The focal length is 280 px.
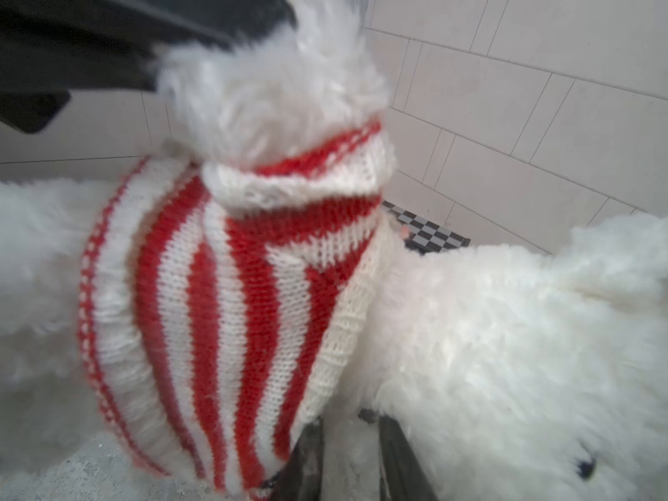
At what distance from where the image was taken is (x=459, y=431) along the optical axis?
81 millimetres

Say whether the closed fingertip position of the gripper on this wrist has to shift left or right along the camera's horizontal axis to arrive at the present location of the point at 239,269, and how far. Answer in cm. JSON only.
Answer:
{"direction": "left", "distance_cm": 2.4}

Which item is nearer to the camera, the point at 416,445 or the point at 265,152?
the point at 265,152

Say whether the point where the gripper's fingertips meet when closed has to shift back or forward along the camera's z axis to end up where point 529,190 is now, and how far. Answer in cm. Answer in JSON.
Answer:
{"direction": "forward", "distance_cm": 44.7}

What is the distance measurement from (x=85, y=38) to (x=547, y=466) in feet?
0.492

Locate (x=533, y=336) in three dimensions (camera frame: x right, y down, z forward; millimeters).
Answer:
(61, 25, 82)

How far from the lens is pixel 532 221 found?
54.4cm

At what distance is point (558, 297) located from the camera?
0.269 ft

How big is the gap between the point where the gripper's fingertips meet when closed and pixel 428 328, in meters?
0.043

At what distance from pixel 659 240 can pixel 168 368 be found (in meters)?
0.131

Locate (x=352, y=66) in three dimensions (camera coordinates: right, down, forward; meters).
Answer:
(0.004, -0.037, 0.063)

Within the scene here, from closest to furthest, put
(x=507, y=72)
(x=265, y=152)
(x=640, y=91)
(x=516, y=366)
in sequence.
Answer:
(x=265, y=152)
(x=516, y=366)
(x=640, y=91)
(x=507, y=72)

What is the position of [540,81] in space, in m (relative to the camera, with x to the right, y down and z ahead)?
(0.358, -0.272, 0.492)

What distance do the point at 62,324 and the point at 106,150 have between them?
24.33 inches

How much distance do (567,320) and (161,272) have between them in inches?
4.38

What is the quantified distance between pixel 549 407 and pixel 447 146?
646 mm

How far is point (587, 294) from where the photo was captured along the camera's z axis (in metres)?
0.078

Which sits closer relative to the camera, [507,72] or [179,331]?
[179,331]

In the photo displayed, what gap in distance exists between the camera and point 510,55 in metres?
0.516

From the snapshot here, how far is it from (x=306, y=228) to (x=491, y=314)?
69 millimetres

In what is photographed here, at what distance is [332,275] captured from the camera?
6.7cm

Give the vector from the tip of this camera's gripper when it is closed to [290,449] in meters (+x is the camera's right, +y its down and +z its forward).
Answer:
(-0.016, -0.002, -0.011)

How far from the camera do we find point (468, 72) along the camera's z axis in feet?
1.876

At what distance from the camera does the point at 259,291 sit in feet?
0.211

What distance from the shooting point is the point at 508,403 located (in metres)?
0.078

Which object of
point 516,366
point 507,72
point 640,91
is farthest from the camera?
point 507,72

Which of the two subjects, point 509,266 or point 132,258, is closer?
point 132,258
